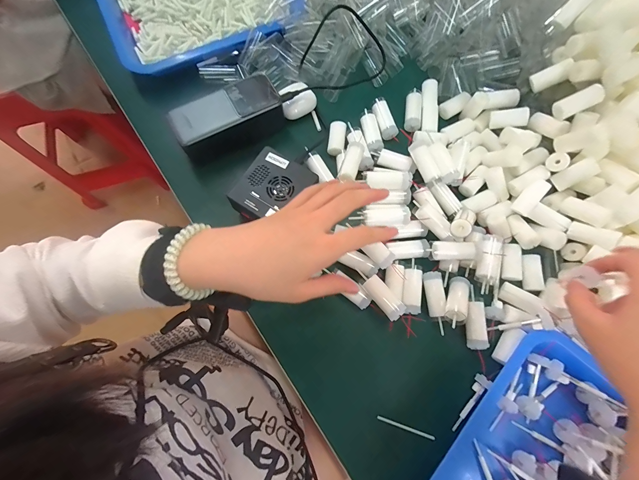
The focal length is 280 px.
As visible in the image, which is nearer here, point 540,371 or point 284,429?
point 540,371

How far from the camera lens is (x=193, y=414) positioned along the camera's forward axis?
0.29 metres

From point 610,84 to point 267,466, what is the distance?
21.67 inches

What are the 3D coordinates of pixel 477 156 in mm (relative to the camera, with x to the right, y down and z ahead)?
(201, -107, 363)

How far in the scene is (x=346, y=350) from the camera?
31.2 cm

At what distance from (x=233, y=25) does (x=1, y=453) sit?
0.48 m

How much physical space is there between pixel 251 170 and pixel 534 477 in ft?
1.35

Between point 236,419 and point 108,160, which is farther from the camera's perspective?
point 108,160

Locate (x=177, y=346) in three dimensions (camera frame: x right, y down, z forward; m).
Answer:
(-0.208, 0.156, 0.417)

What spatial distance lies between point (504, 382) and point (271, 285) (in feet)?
0.83

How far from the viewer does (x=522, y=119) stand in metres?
0.35

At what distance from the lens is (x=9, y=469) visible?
12.0 centimetres

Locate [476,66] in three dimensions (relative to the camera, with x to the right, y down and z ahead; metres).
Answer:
(0.219, -0.242, 0.395)

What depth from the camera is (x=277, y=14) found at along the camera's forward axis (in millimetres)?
393

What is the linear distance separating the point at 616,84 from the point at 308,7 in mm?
371

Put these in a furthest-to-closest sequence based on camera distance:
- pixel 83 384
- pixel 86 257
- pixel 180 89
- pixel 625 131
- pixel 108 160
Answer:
1. pixel 108 160
2. pixel 180 89
3. pixel 625 131
4. pixel 86 257
5. pixel 83 384

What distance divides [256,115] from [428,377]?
1.167 feet

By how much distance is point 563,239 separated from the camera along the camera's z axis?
0.31 m

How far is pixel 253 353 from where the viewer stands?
1.627 ft

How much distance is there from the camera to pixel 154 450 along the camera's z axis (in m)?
0.22

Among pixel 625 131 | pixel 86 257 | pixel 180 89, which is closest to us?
pixel 86 257

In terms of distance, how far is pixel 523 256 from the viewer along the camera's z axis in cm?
33.0

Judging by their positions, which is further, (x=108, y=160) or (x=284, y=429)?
(x=108, y=160)
